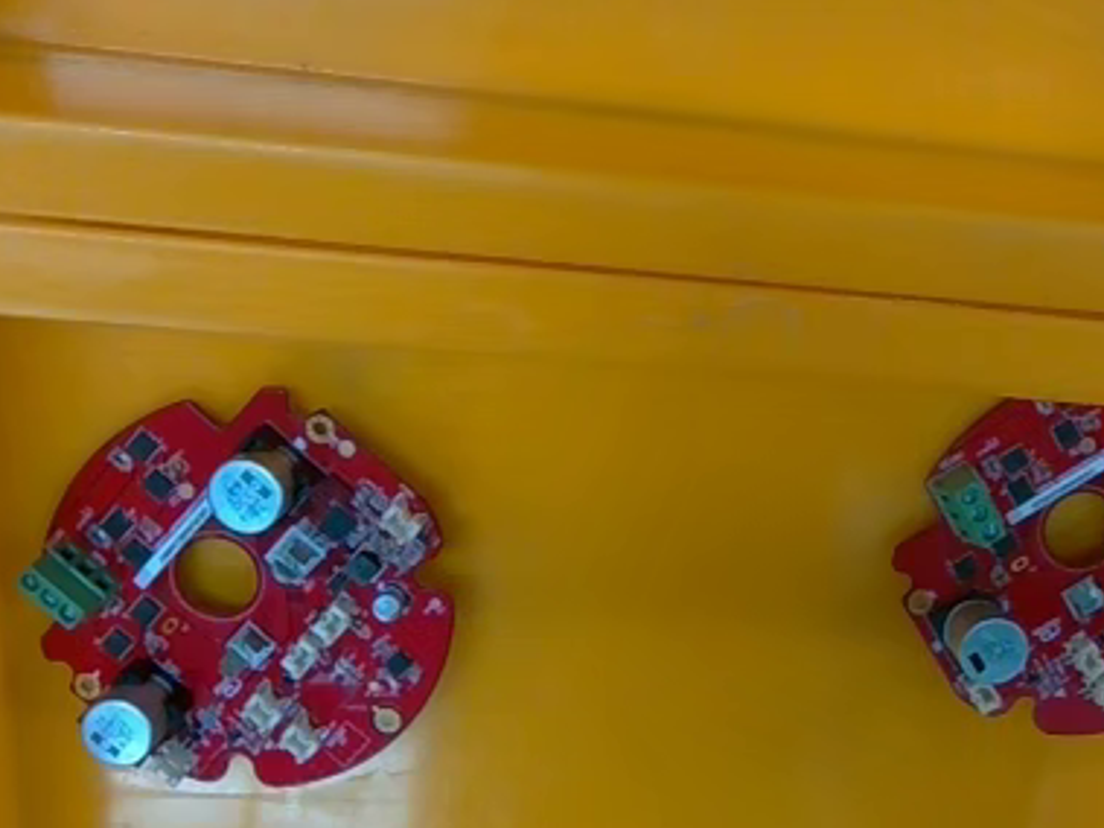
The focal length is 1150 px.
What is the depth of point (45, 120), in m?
0.166
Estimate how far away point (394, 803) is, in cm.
28.8
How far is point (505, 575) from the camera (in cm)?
26.9
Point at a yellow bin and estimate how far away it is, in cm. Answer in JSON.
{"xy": [659, 62], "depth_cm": 23.5}
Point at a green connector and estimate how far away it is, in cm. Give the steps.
Position in the image: (62, 581)
Endpoints: (42, 559), (95, 613)
Apparent span = √((95 - 42)² + (613 - 559)²) = 76 px
Real span ≈ 1.6 cm
Distance from the camera = focal length × real span / apparent span = 1150 × 1.6 / 76 = 24.2 cm
